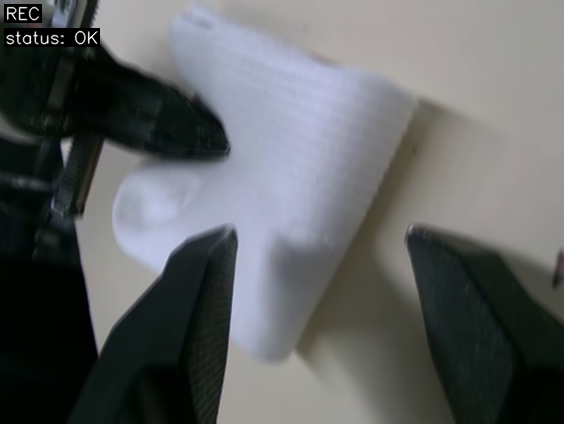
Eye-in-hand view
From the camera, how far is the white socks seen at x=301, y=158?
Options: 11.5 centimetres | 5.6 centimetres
11.5 centimetres

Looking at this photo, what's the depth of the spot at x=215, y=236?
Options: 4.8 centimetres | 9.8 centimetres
9.8 centimetres

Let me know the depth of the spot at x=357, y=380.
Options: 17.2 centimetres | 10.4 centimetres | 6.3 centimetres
10.4 centimetres

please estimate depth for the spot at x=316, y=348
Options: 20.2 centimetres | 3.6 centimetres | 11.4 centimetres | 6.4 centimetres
11.4 centimetres

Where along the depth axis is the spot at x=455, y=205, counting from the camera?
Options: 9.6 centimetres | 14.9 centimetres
9.6 centimetres

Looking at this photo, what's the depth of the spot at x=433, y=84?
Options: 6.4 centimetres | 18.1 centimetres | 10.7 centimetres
10.7 centimetres

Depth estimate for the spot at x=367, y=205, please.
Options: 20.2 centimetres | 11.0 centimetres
11.0 centimetres

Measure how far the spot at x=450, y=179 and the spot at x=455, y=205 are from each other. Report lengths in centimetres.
0.7 centimetres

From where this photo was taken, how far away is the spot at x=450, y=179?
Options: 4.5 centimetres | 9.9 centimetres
9.9 centimetres

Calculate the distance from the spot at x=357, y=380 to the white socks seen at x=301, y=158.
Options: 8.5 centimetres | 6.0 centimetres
6.0 centimetres

